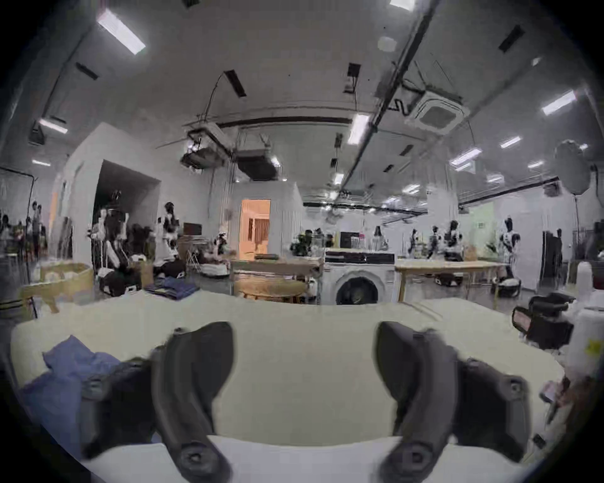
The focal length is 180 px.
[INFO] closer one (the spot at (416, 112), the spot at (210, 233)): The spot at (416, 112)
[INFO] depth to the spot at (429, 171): 5.38 m
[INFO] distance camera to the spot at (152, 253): 3.46 m
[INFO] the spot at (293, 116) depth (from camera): 3.50 m
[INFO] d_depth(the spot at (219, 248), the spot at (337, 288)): 2.14 m
